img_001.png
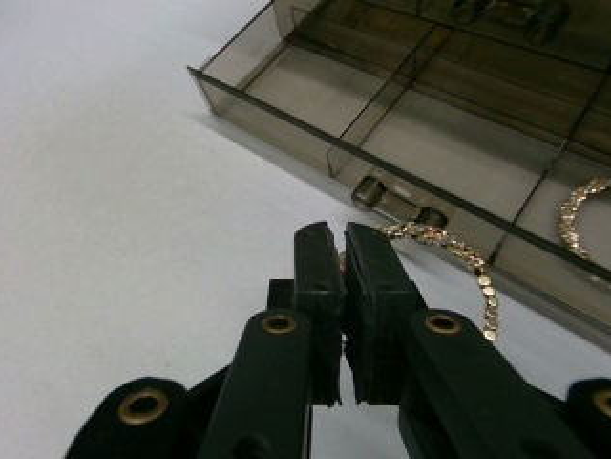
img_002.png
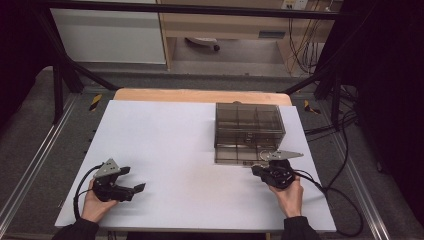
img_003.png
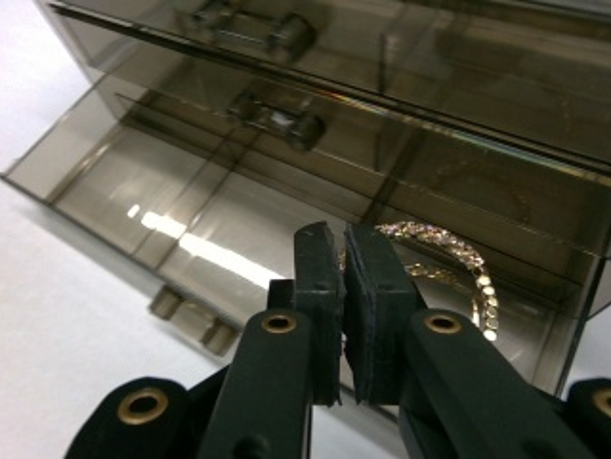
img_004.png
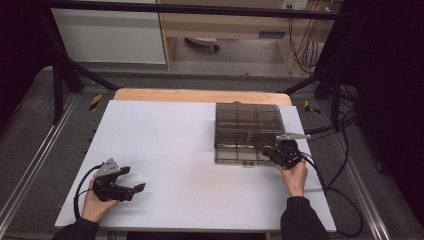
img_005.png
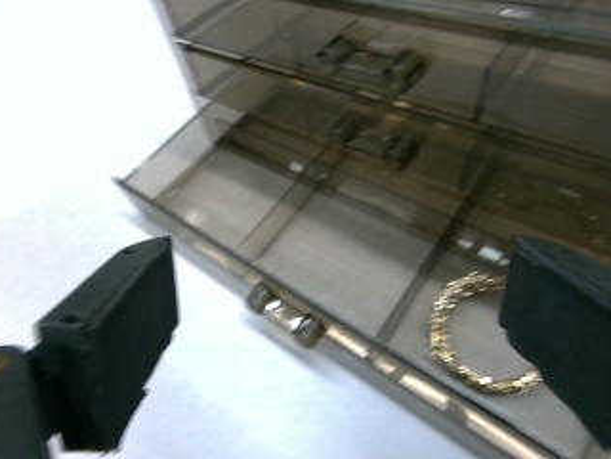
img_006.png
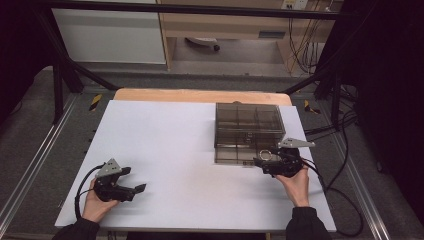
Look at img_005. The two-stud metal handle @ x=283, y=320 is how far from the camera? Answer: 16 centimetres
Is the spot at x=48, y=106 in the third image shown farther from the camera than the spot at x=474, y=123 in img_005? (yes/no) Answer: yes
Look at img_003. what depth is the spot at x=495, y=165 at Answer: 11 centimetres
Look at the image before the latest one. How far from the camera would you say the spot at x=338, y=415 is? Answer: 15 centimetres
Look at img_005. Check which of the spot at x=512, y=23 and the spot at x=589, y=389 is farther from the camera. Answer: the spot at x=512, y=23
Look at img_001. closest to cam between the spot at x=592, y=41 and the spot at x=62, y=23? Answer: the spot at x=592, y=41
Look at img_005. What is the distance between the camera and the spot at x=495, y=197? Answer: 15 centimetres
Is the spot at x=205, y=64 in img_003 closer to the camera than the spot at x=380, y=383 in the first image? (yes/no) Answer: no
